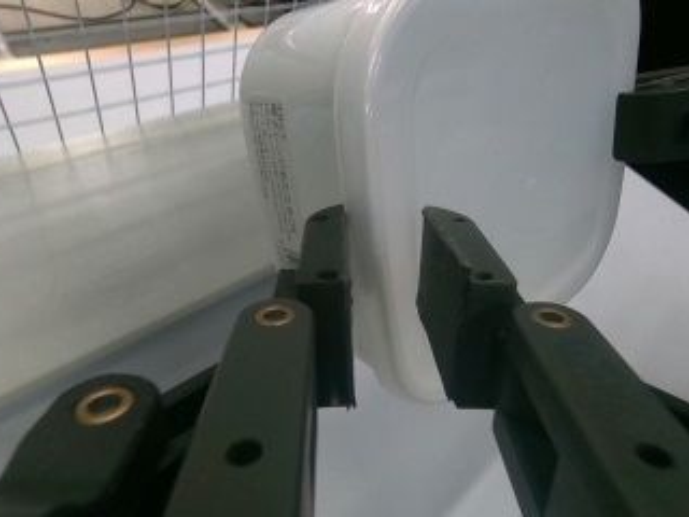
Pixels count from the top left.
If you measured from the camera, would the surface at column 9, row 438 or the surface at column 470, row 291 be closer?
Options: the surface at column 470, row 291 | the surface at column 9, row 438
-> the surface at column 470, row 291
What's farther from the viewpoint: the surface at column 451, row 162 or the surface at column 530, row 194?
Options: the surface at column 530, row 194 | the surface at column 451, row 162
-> the surface at column 530, row 194
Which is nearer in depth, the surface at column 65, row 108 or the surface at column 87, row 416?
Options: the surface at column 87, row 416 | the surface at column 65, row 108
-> the surface at column 87, row 416
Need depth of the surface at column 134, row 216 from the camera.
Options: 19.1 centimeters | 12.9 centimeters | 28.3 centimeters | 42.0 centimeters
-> 28.3 centimeters
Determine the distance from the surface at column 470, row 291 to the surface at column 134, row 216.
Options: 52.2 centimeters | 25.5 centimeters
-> 25.5 centimeters
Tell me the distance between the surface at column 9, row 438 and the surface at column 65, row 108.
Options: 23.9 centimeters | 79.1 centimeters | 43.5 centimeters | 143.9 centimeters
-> 23.9 centimeters
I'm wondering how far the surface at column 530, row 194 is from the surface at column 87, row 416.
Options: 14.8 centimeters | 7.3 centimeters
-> 14.8 centimeters
